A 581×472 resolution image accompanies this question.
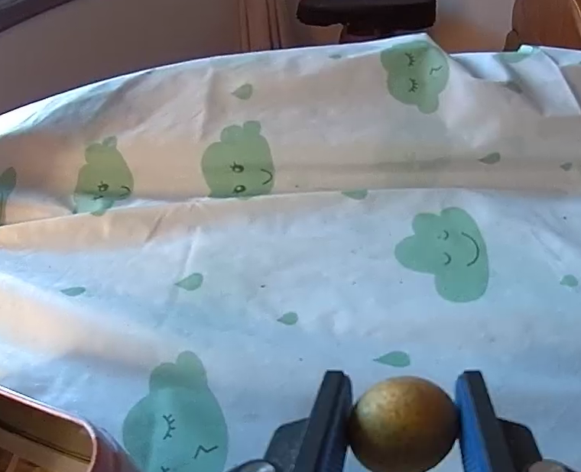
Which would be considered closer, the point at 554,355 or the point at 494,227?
the point at 554,355

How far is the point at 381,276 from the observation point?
0.676 ft

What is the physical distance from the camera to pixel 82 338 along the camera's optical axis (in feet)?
0.644

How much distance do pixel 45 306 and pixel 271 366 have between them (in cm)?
12.7

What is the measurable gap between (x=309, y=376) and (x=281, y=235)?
0.290 ft

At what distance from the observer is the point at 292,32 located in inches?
85.46

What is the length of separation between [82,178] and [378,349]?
222 mm

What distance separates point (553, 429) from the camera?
0.131m

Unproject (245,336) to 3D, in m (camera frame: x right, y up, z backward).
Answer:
(-0.019, -0.040, -0.188)

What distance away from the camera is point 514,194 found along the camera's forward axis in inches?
9.48

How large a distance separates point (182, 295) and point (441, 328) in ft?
0.383

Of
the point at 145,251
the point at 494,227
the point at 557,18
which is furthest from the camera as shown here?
the point at 557,18

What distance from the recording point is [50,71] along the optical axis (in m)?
1.187

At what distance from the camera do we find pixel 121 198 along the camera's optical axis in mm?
274

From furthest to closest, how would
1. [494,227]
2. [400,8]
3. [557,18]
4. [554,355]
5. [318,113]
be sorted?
[400,8] > [557,18] > [318,113] > [494,227] > [554,355]

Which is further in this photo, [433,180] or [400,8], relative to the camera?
[400,8]

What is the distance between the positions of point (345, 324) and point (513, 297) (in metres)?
0.073

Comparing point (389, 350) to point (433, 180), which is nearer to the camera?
point (389, 350)

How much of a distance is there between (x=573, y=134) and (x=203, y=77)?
9.47 inches

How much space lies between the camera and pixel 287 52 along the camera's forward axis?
0.302 m

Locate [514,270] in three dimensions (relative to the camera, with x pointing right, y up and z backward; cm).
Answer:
(10.1, -1.5, -19.4)

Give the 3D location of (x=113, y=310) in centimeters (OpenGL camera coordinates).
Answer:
(-8.4, -3.3, -20.6)

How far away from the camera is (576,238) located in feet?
0.672
